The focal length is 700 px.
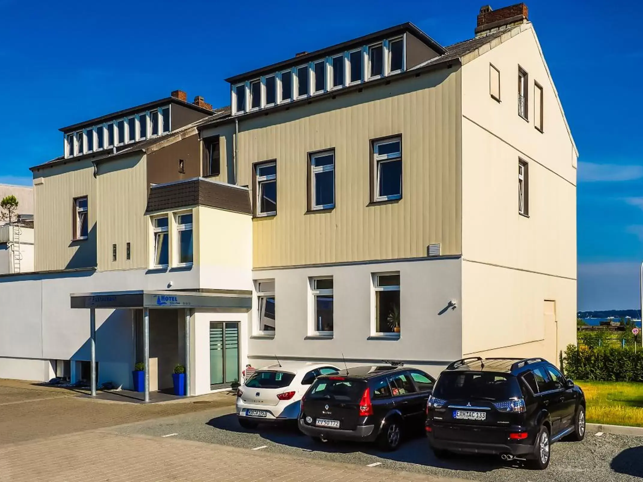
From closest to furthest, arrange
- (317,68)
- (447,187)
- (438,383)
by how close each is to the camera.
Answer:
(438,383) < (447,187) < (317,68)

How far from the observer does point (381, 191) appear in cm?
2000

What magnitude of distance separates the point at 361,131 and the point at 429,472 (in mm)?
11511

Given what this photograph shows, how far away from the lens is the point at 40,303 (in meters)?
25.5

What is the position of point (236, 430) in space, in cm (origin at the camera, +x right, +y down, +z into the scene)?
(-179, 400, 1473)

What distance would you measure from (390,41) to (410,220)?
213 inches

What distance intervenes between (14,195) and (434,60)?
122ft

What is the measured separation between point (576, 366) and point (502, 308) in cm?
755

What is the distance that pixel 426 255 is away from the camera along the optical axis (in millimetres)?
18755

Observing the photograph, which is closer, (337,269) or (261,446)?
(261,446)

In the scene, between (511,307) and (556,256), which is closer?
(511,307)

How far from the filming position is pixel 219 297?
2070 centimetres

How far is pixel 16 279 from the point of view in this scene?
2640 cm

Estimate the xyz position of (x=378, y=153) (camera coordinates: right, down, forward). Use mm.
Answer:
(1630, -2491, 20026)

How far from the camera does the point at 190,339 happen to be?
66.3 ft

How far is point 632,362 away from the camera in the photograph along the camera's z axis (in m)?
25.9

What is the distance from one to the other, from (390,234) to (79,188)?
13.6 metres

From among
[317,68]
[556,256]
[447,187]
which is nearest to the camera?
[447,187]

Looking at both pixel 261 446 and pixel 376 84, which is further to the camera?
pixel 376 84

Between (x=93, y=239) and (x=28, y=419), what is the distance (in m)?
10.4

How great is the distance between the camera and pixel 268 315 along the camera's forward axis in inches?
874

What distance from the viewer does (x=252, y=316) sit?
880 inches

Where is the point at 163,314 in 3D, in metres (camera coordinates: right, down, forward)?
(-5.23, 2.44, 23.12)
